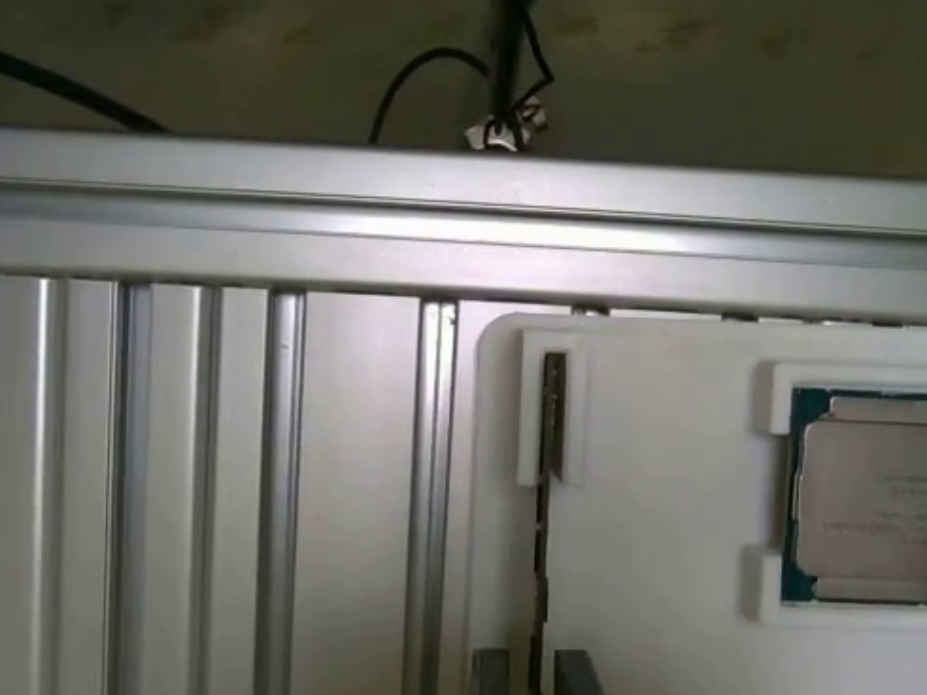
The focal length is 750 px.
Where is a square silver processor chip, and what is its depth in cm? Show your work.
Location: (884, 503)
Edges: (879, 602), (887, 422)
Apparent size = √((887 - 879)² + (602 - 422)²) = 180 px
Actual size ≈ 4.4 cm
Distance from the camera = focal length × actual size / apparent size = 750 × 4.4 / 180 = 18.3 cm
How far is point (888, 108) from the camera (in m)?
1.058
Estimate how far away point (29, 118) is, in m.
1.037
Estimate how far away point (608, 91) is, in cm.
105.5
